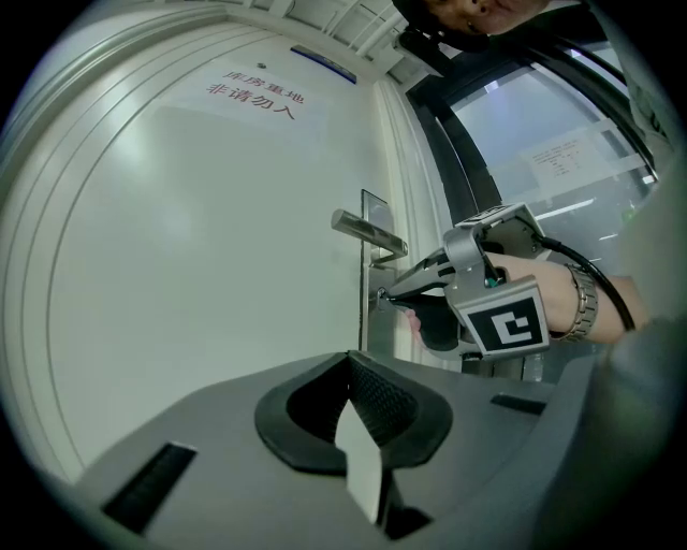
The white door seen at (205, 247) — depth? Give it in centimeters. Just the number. 13.8
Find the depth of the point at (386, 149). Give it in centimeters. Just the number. 37.5
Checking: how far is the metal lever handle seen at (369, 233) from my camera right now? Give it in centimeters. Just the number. 18.6
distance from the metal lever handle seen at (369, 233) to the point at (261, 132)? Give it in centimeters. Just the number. 23.7
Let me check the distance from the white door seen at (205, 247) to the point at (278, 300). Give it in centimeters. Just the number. 9.9
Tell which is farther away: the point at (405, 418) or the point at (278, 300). point at (278, 300)
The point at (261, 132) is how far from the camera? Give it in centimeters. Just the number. 18.9
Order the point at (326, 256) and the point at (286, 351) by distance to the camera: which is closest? point at (286, 351)
